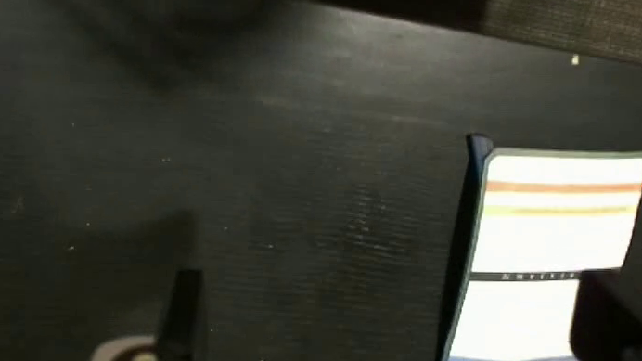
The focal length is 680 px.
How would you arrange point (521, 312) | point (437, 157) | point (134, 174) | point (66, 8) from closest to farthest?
point (66, 8) < point (134, 174) < point (437, 157) < point (521, 312)

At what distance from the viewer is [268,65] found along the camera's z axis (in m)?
0.33

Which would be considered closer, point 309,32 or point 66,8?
point 66,8

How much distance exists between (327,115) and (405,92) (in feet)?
0.14

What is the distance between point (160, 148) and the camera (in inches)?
13.00

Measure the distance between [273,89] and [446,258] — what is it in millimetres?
136

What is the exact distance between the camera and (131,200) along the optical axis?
33.3 centimetres

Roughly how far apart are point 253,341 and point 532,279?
16.2 cm

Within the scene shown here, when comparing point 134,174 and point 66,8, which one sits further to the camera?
point 134,174

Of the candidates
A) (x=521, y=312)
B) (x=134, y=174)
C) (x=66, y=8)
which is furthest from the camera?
(x=521, y=312)

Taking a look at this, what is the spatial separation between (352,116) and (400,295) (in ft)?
0.35

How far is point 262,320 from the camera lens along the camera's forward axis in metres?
0.37

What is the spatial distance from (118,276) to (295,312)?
9.8 centimetres

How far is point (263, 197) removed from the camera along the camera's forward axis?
1.144 feet

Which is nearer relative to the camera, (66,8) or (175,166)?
(66,8)

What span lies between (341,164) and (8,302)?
0.605 ft

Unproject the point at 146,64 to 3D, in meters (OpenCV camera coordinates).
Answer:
(-0.082, -0.054, 0.318)

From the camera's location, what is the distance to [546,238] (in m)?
0.39

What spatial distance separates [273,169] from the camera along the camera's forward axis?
1.135 ft

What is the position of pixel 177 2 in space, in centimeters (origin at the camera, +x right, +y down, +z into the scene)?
(-6.6, -8.2, 31.5)

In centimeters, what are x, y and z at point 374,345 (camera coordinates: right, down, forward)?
(3.0, 9.5, 38.7)

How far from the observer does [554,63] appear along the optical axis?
0.36 m

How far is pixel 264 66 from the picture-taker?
0.33 metres
